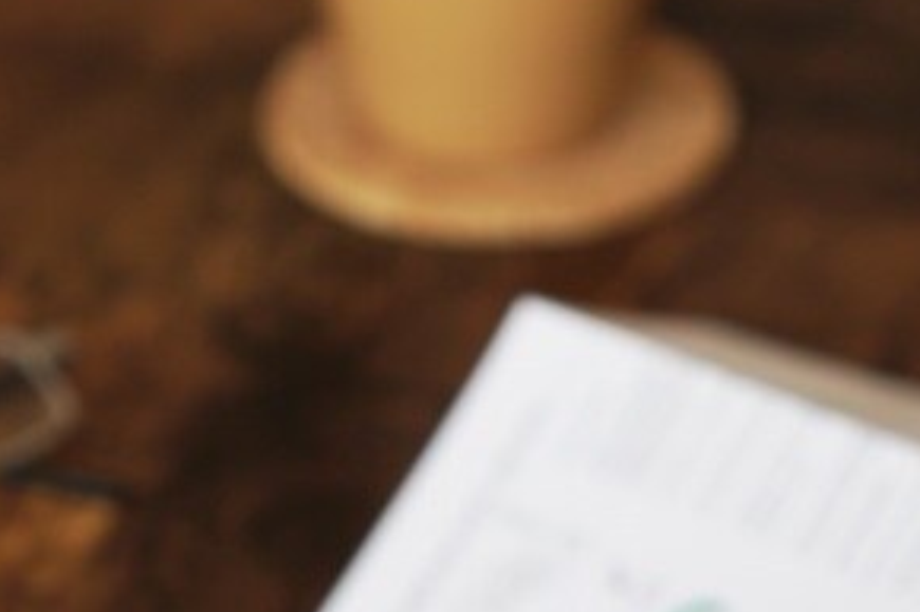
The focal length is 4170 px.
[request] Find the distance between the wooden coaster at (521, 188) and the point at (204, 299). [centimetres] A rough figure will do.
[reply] Roughly 7 centimeters.
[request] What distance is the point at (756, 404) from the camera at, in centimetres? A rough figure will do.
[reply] Roughly 76 centimeters.
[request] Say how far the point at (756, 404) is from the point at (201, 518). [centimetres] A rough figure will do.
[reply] Roughly 11 centimeters.
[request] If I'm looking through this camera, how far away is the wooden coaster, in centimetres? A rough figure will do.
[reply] Roughly 86 centimeters.
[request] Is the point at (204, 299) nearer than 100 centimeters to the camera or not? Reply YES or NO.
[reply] YES.
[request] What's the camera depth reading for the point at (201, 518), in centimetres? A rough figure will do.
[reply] Roughly 77 centimeters.
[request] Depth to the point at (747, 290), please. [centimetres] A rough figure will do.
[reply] Roughly 84 centimeters.
